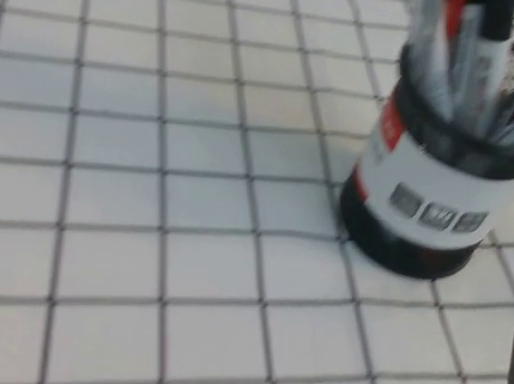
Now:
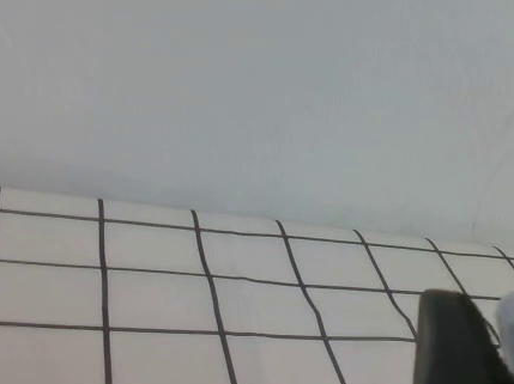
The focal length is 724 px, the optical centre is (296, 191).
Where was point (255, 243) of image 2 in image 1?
out of view
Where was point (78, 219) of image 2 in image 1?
out of view
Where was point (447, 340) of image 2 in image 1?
on the gripper
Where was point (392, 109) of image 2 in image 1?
out of view
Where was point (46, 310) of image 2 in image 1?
out of view
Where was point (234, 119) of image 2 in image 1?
out of view
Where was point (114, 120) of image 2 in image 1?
out of view
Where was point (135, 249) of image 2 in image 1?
out of view
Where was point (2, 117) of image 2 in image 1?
out of view
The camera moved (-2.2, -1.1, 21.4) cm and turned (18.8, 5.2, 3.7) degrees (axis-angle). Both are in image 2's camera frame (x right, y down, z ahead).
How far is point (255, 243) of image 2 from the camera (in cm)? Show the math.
In image 1: out of view, so can't triangulate
Depth ≈ 40.3 cm
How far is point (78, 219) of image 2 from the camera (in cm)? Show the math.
In image 1: out of view, so can't triangulate
Depth ≈ 37.8 cm
